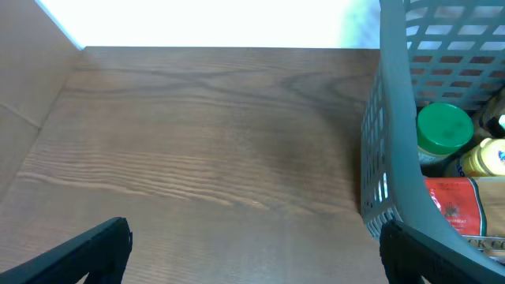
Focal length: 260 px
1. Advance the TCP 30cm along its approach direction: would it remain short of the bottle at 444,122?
nope
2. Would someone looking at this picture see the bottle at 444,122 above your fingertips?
yep
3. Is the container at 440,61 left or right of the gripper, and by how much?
right: 24.7cm
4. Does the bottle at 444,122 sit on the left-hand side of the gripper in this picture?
nope
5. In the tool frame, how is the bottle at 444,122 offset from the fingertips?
right: 24.8cm; down: 5.0cm; forward: 23.8cm
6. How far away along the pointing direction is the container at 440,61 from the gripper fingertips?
approximately 27.8cm
